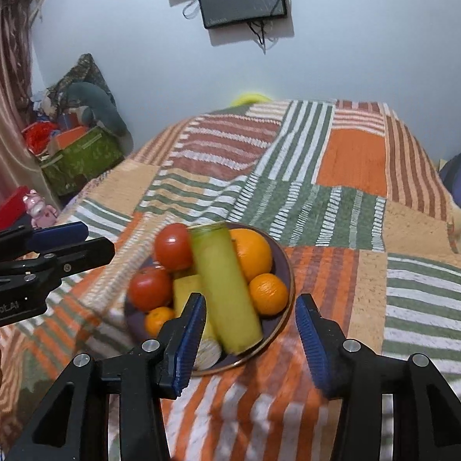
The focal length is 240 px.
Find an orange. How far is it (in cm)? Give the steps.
Pixel: (267, 290)
Edge pixels: (262, 274), (277, 314)
Size in the image = √((277 − 262)² + (314 − 274)²) = 43 px
Physical size ≈ 3.7 cm
Depth = focal length × physical size ÷ size in the image = 240 × 3.7 ÷ 43 = 20.7 cm
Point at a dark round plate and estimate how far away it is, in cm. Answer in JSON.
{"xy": [271, 325], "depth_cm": 20.2}
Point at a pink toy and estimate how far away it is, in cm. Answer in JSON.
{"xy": [43, 215], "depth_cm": 70.0}
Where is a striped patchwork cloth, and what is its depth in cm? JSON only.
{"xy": [338, 180], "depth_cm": 34.5}
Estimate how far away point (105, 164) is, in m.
1.31
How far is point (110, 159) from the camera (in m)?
1.35
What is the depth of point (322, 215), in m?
0.32
